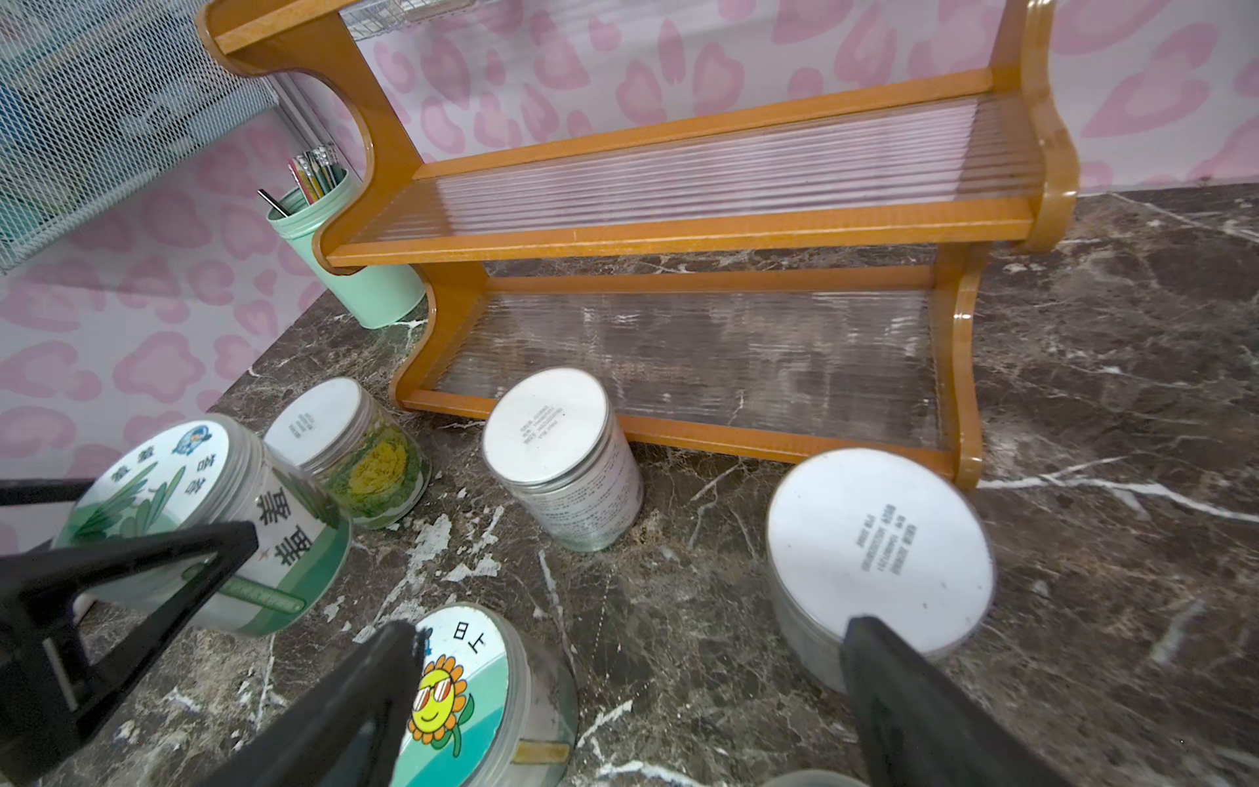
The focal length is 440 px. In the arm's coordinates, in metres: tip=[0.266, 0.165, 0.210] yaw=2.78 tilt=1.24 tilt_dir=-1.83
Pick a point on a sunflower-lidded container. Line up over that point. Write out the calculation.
Sunflower-lidded container: at (470, 680)
Going straight down, the gripper lands at: (729, 765)
Error right in the picture: about -0.109 m
Error up in the picture: about 0.023 m
Picture right, in the arm's axes = (cos(yaw), sin(yaw)) = (cos(2.78), sin(2.78)) = (-0.935, 0.354)
Picture up, in the arm's axes = (-sin(yaw), cos(yaw)) = (-0.354, -0.935)
Move = error right * picture right + error up * picture up = -0.109 * (-0.935, 0.354) + 0.023 * (-0.354, -0.935) = (0.094, -0.060) m
Goal = tip + move = (0.266, 0.165) + (0.094, -0.060) = (0.360, 0.105) m
Distance to move = sqrt(0.094^2 + (-0.060)^2) = 0.112 m
Lined up before moving (within 0.02 m)? 0.112 >= 0.02, so no
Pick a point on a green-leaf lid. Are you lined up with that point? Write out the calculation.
Green-leaf lid: at (198, 519)
Going straight down, the gripper lands at: (729, 765)
Error right in the picture: about -0.197 m
Error up in the picture: about 0.063 m
Picture right, in the arm's axes = (cos(yaw), sin(yaw)) = (cos(2.78), sin(2.78)) = (-0.935, 0.354)
Picture up, in the arm's axes = (-sin(yaw), cos(yaw)) = (-0.354, -0.935)
Move = error right * picture right + error up * picture up = -0.197 * (-0.935, 0.354) + 0.063 * (-0.354, -0.935) = (0.162, -0.129) m
Goal = tip + move = (0.266, 0.165) + (0.162, -0.129) = (0.428, 0.036) m
Distance to move = sqrt(0.162^2 + (-0.129)^2) = 0.207 m
Lined up (within 0.02 m)? 0.207 >= 0.02, so no
